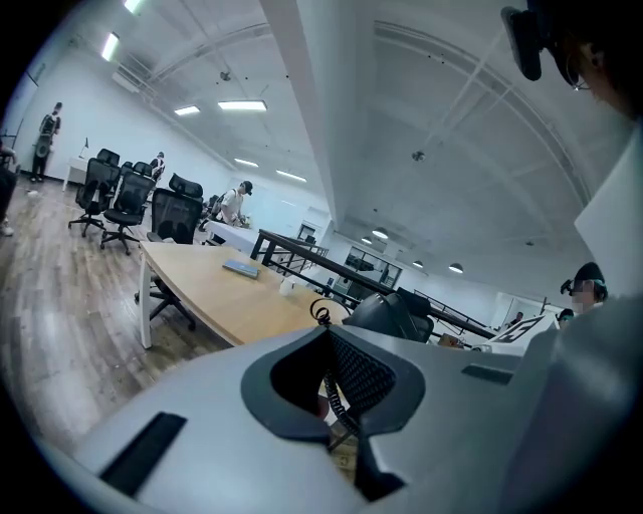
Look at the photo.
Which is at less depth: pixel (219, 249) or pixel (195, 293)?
pixel (195, 293)
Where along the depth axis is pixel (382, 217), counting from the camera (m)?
5.36
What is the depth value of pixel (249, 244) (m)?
1.86
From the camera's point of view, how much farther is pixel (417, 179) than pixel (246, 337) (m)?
2.48
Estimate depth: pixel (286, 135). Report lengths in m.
3.36
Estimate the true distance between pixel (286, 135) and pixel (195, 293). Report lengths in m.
4.42
